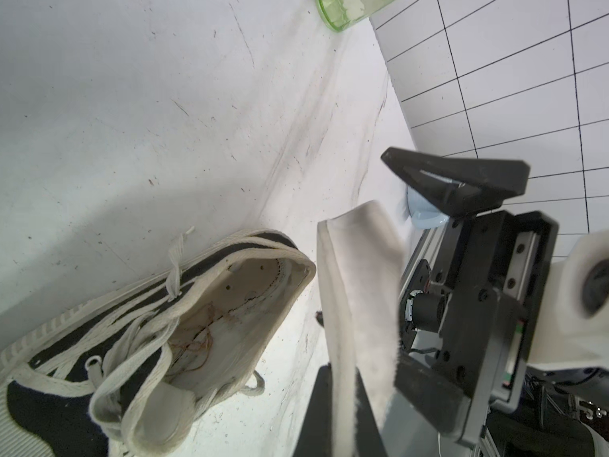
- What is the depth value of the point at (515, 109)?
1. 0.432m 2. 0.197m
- 1. 0.432m
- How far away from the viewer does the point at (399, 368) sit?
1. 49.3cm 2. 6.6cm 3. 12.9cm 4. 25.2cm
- 3. 12.9cm
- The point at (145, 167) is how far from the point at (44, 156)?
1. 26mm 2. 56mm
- 2. 56mm
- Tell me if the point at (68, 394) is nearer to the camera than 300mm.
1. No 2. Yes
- 2. Yes
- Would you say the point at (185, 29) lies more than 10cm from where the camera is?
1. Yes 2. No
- 1. Yes
